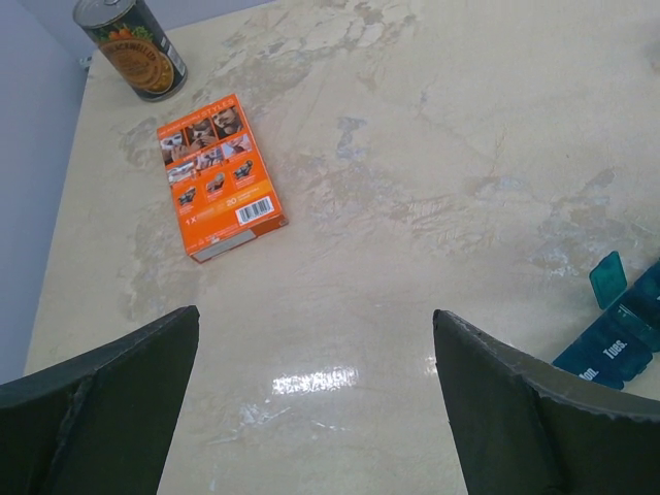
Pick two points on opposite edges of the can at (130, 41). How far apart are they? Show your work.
Physical size ~ 7.0 cm
Endpoints: (109, 60), (156, 20)
Apparent size = sqrt((156 - 109)**2 + (60 - 20)**2) = 62 px
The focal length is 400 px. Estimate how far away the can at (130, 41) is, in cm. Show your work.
Depth = focal length * physical size / apparent size = 400 * 7.0 / 62 = 45.2 cm
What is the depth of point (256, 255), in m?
0.389
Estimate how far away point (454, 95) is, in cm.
42.0
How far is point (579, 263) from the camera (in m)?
0.326
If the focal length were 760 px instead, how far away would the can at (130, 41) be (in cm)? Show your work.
Depth = focal length * physical size / apparent size = 760 * 7.0 / 62 = 85.8 cm
